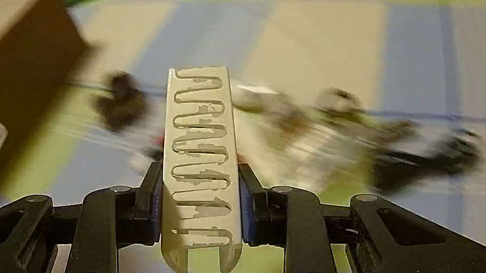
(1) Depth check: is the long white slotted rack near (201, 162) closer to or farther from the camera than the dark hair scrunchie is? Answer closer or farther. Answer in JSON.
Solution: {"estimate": "closer"}
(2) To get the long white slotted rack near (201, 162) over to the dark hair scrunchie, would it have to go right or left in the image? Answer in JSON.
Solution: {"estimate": "left"}
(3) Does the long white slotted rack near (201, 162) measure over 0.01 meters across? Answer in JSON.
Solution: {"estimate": true}
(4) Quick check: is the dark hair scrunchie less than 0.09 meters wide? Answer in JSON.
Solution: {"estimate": true}
